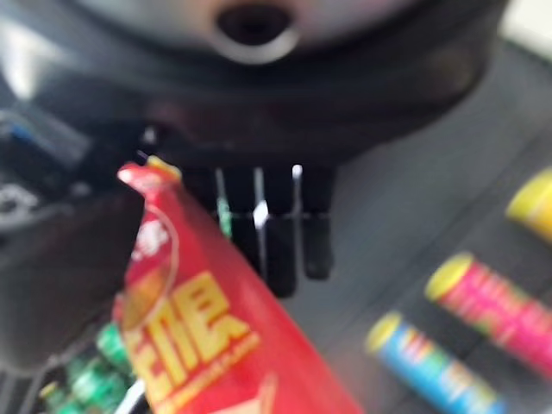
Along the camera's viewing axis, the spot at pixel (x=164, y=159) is 70mm out.
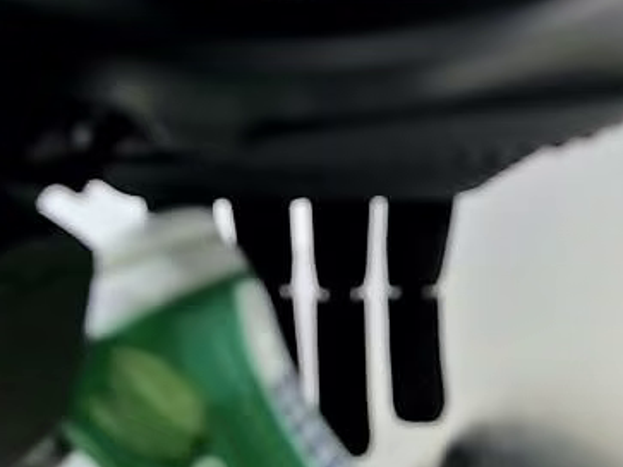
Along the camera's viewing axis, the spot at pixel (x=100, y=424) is 88mm out.
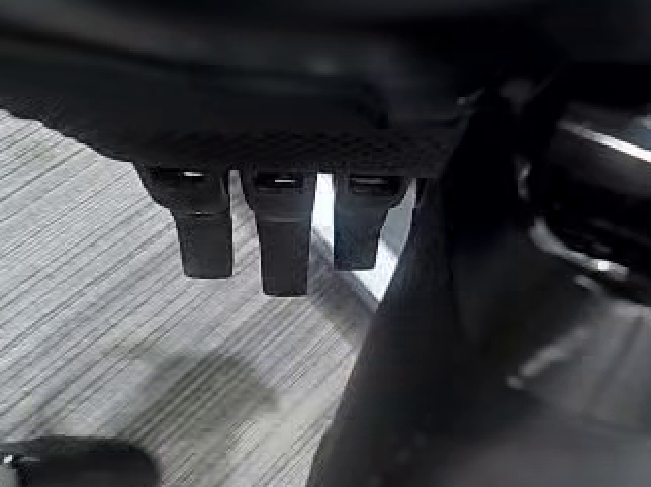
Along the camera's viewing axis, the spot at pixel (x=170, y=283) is 634mm out.
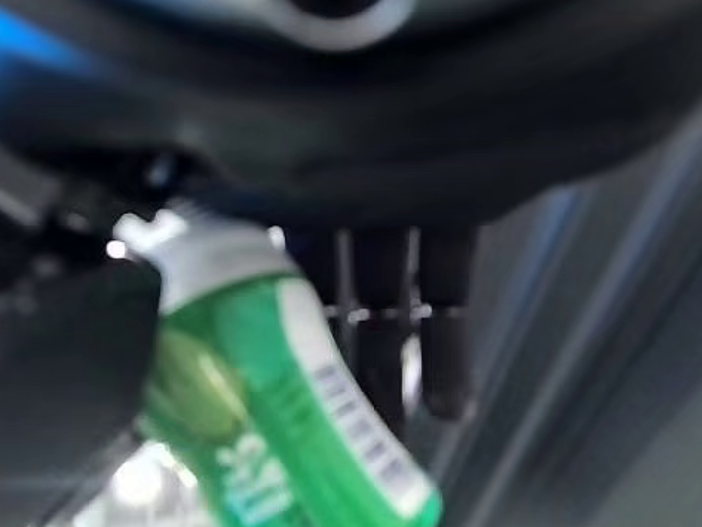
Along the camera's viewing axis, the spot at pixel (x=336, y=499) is 74mm out.
